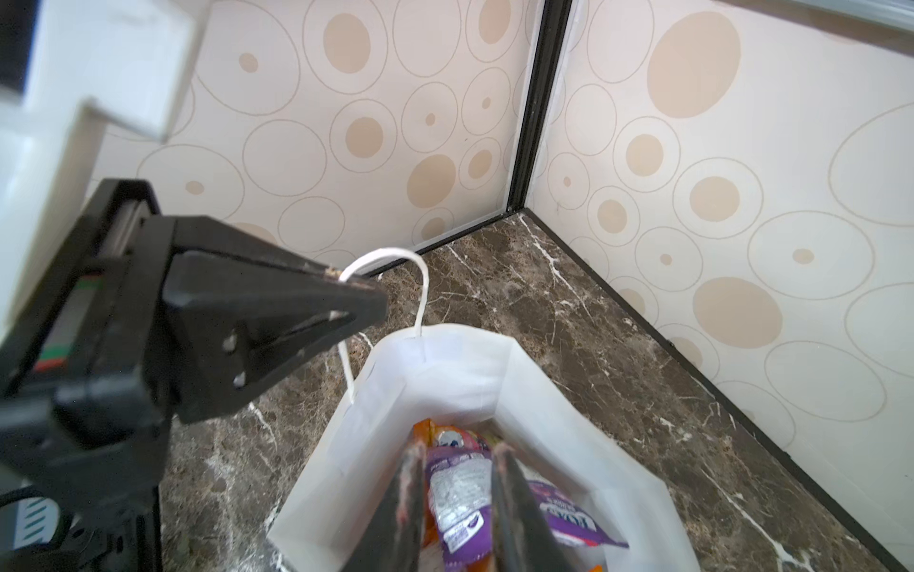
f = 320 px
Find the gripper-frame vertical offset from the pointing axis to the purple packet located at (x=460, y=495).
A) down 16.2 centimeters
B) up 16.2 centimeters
A
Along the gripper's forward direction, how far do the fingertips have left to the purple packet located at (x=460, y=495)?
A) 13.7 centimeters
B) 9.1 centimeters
B
